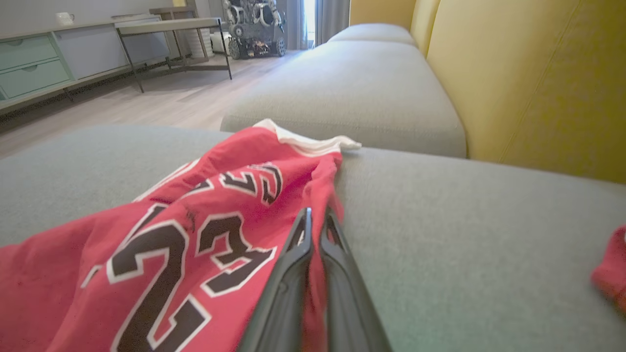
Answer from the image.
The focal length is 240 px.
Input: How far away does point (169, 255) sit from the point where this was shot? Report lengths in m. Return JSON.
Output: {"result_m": 0.124}
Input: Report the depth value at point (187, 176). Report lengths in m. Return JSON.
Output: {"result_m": 0.186}
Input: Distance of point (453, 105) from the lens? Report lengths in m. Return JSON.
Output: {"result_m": 0.620}
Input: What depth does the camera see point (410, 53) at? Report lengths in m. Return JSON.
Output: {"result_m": 1.012}
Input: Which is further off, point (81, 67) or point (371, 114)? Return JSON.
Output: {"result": "point (81, 67)"}
